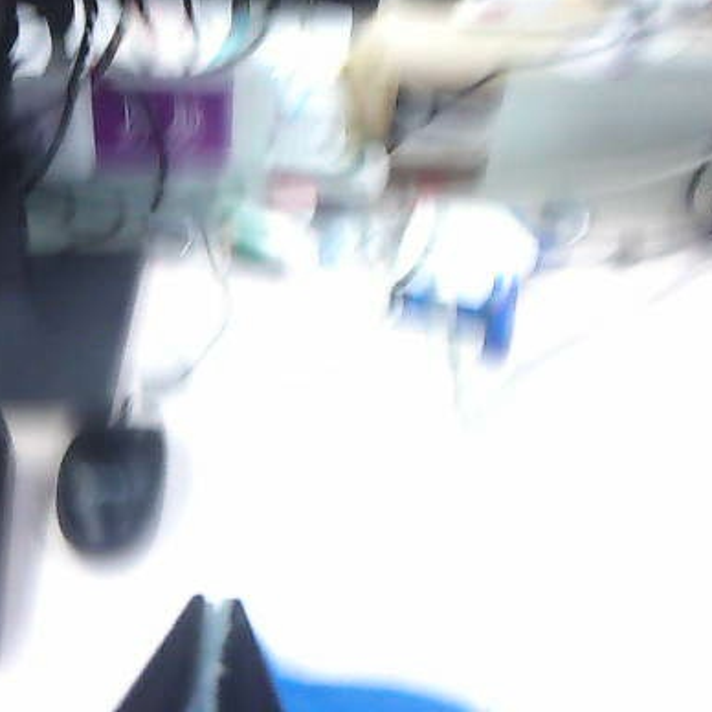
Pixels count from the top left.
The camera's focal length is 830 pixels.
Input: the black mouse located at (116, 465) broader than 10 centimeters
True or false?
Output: False.
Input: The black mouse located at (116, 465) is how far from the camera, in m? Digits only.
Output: 0.475
